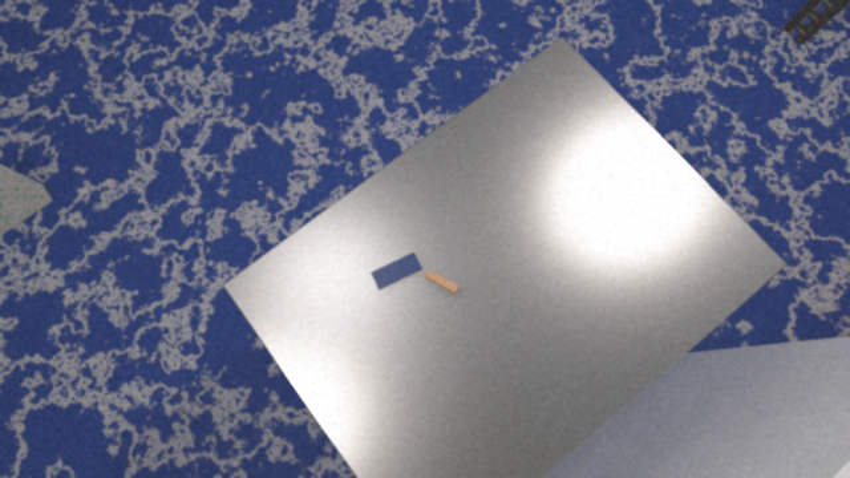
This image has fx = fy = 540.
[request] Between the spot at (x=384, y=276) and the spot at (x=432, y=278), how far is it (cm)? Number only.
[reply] 7.5
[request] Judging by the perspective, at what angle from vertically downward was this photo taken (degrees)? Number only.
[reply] 15
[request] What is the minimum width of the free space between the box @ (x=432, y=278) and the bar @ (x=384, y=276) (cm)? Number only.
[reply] 1.1
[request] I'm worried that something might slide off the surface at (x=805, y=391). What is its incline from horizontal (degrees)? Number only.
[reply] 90
